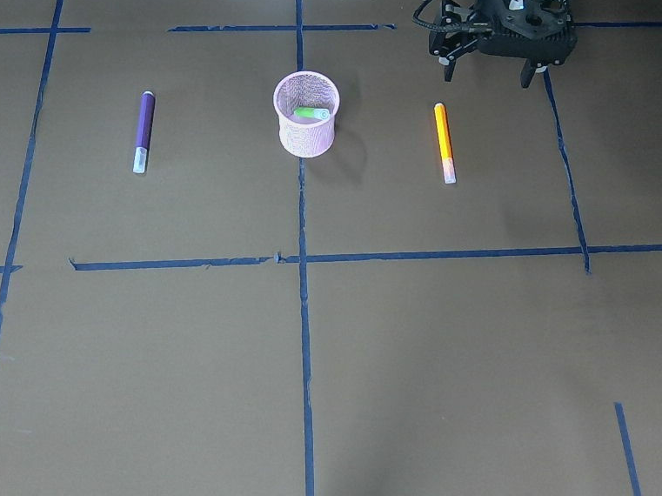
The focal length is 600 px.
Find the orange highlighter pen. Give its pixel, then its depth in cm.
(444, 137), 91.6 cm
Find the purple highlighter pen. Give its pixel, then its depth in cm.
(147, 103), 91.8 cm
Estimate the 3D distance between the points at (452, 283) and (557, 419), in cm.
21.3
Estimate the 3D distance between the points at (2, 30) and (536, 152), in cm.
87.0
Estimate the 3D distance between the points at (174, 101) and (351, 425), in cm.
54.0
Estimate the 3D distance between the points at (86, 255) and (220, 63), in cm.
36.0
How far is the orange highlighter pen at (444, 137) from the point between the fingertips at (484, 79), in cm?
20.2
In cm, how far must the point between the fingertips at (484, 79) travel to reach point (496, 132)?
22.5
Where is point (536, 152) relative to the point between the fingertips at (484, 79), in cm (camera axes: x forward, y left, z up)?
20.0, -12.6, -7.6
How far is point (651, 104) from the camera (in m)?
0.966
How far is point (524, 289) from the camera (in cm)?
83.0
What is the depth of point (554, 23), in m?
0.535
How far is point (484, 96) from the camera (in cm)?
96.1
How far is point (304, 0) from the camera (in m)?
1.015
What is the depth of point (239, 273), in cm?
82.2
